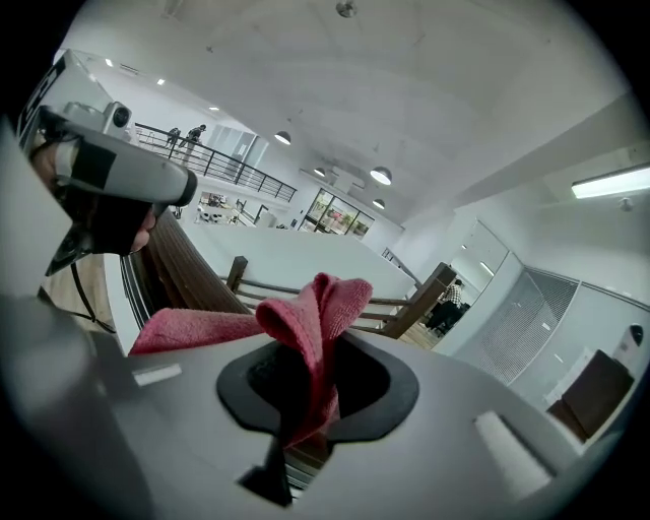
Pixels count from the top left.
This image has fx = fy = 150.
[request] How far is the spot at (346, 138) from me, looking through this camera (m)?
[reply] 3.97 m
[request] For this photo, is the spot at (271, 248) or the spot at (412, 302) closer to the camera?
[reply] the spot at (412, 302)
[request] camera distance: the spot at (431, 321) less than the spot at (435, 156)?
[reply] no
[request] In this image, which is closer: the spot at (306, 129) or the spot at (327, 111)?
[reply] the spot at (327, 111)
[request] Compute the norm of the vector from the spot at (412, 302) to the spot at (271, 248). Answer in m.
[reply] 1.62 m
